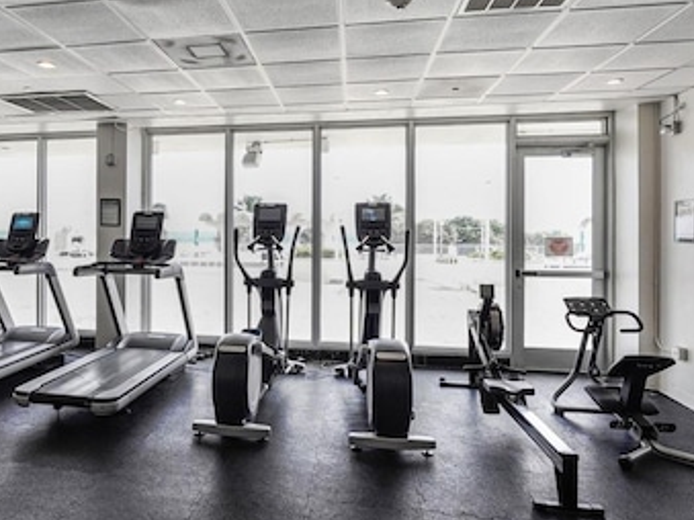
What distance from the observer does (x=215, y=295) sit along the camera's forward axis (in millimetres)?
7104

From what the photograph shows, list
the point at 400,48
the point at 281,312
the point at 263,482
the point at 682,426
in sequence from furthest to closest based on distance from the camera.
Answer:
the point at 281,312, the point at 682,426, the point at 400,48, the point at 263,482

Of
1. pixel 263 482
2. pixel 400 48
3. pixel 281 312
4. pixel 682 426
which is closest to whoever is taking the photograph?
pixel 263 482

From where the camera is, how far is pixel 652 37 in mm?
4256

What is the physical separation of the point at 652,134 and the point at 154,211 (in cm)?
521

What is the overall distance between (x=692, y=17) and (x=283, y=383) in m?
4.44

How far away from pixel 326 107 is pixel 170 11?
2.89 meters

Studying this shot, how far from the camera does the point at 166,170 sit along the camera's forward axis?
6.97m

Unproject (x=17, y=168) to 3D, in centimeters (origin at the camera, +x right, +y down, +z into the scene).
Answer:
(-487, -135, 710)

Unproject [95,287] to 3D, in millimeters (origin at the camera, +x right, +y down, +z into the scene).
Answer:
(-3573, 389, 7056)

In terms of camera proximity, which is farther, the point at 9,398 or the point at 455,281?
the point at 455,281

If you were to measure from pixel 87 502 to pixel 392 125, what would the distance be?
5416 mm

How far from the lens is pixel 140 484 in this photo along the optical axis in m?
3.22

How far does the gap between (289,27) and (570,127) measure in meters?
4.34

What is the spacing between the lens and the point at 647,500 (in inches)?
143

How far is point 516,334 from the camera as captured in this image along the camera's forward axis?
6904 mm

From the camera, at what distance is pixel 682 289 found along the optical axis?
573cm

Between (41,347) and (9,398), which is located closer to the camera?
(9,398)

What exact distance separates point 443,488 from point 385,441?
550mm

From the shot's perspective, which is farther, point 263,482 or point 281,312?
point 281,312

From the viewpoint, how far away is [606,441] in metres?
4.62

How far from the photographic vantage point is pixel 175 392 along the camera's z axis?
519cm

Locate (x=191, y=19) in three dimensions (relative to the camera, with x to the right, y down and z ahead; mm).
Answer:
(-1052, -1616, 3381)
